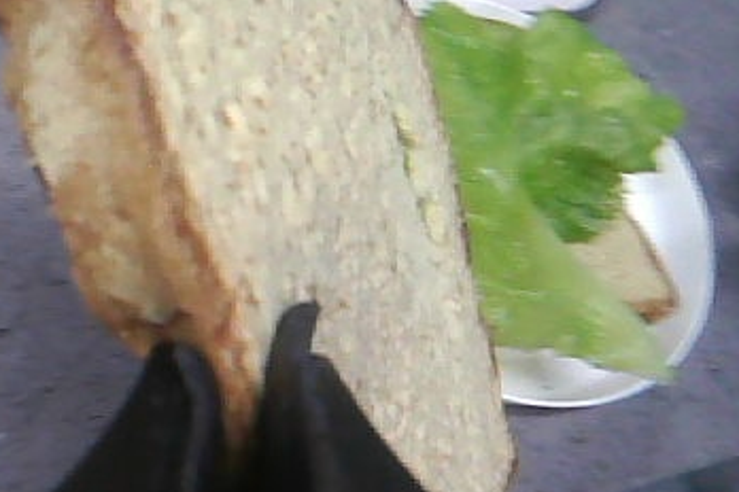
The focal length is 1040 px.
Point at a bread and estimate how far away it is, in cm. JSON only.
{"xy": [623, 257], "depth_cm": 39.1}
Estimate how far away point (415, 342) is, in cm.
16.3
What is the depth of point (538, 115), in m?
0.387
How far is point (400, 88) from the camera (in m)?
0.173
